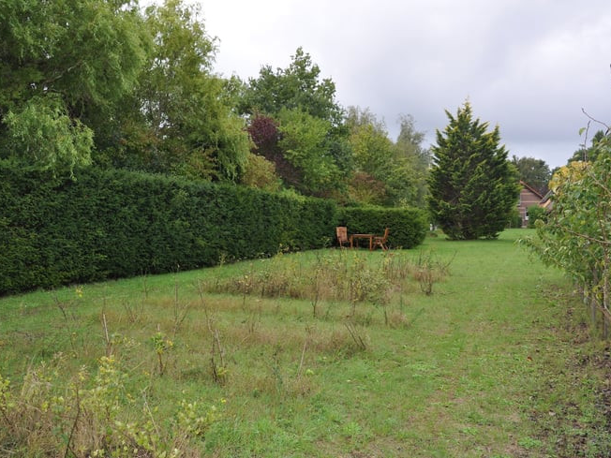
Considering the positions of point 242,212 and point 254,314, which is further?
point 242,212

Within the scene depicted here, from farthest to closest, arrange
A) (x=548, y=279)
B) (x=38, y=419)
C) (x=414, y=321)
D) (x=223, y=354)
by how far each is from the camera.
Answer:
(x=548, y=279) > (x=414, y=321) > (x=223, y=354) > (x=38, y=419)

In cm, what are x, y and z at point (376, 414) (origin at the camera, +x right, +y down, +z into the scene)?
(52, 135, 330)

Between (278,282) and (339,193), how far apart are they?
17.3 meters

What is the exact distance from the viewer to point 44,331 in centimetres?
543

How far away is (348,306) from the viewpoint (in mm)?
6977

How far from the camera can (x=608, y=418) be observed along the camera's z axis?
3185 millimetres

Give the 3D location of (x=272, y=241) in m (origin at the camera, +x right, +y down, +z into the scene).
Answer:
(-1.16, 0.43, 15.69)

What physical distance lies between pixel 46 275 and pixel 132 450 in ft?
24.4

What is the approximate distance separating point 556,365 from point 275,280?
461 centimetres

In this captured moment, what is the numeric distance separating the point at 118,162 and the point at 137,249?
12.1 ft

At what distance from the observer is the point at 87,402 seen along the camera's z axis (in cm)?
240

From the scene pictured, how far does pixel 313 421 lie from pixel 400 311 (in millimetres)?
3573

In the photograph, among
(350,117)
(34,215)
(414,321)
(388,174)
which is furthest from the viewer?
(350,117)

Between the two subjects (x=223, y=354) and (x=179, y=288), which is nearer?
(x=223, y=354)

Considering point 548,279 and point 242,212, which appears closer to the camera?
point 548,279

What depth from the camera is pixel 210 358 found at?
4.31m

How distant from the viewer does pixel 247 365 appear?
4.23 m

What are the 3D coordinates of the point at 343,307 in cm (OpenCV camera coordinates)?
(58, 120, 687)

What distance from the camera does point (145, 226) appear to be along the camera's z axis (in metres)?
10.8

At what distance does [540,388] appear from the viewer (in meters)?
3.81

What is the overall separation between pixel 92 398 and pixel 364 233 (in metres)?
18.7

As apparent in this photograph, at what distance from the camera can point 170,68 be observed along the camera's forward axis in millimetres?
14278
